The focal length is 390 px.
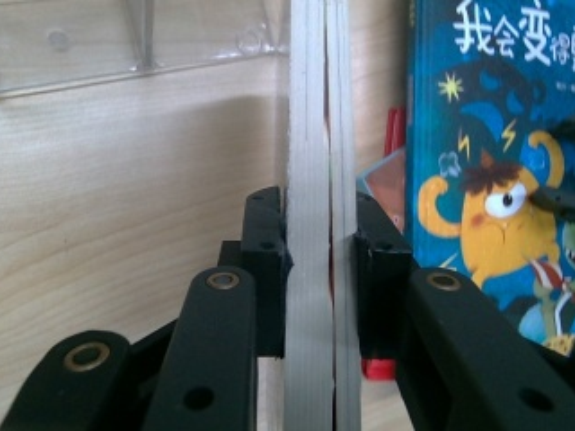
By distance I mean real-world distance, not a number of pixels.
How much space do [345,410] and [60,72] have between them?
207 mm

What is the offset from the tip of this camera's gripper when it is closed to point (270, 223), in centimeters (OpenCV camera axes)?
(-0.9, 0.0, -1.9)

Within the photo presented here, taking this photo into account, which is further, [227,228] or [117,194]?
[227,228]

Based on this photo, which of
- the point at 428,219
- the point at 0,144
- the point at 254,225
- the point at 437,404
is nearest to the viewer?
the point at 437,404

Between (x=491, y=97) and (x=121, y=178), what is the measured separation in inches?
9.05

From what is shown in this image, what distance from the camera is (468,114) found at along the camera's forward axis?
0.806 feet

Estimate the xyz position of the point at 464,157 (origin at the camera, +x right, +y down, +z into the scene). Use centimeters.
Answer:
(10.9, -3.6, 24.6)

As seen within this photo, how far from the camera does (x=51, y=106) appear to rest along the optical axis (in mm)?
194

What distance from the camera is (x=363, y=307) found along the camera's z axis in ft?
0.276

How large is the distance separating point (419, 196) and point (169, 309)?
0.159 m

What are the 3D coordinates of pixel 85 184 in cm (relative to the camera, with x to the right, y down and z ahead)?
(-10.7, -1.7, 20.0)

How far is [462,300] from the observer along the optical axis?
69 millimetres

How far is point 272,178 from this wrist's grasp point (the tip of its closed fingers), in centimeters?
12.5

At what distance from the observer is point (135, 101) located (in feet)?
0.681

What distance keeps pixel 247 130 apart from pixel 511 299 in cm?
20.2

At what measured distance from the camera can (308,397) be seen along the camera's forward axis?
3.18 inches

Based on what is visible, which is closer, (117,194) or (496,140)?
(117,194)

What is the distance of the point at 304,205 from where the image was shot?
0.296ft

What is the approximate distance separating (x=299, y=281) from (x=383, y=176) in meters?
0.164

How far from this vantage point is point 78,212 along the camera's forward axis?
19.9 cm

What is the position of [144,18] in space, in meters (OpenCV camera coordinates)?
(-0.078, -0.107, 0.208)

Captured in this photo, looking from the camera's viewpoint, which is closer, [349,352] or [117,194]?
[349,352]

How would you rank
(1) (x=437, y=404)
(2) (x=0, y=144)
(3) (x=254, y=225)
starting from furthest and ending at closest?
(2) (x=0, y=144) > (3) (x=254, y=225) > (1) (x=437, y=404)

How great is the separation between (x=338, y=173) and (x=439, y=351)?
0.046 m

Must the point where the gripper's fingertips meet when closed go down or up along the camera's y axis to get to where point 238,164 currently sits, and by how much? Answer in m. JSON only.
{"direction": "up", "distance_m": 0.032}

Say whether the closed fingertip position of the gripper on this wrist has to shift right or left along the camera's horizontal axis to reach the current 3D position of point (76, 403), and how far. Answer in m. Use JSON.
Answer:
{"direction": "left", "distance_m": 0.031}

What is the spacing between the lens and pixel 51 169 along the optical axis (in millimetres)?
195
